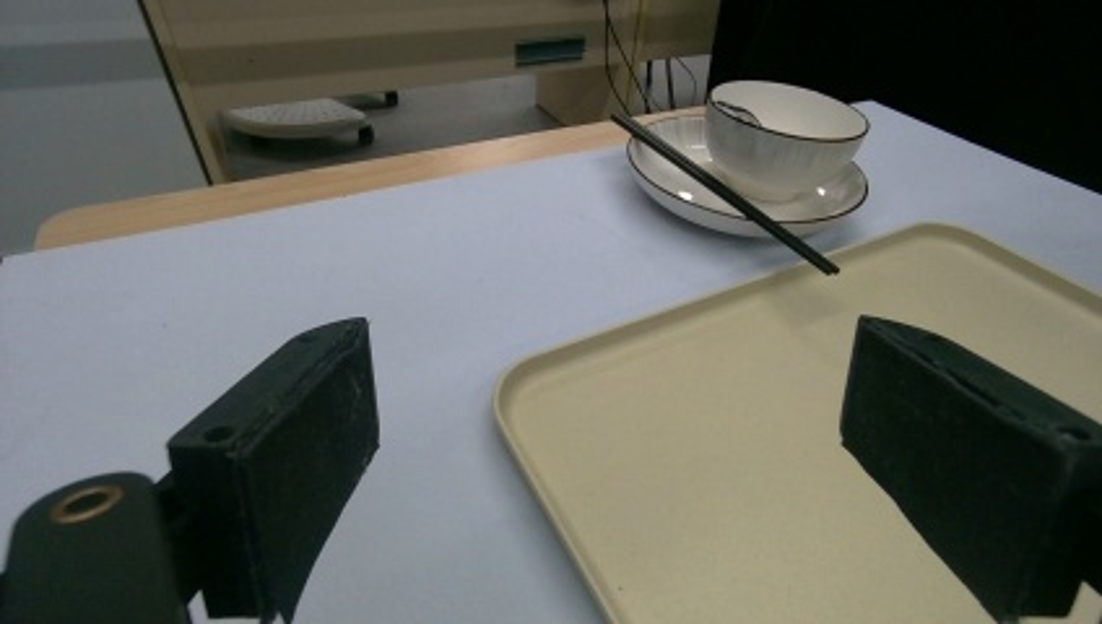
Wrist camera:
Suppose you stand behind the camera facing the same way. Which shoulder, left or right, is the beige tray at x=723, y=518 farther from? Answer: left
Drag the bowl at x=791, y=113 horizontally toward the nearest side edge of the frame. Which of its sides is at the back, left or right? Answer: left
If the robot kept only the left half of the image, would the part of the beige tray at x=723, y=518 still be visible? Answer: no
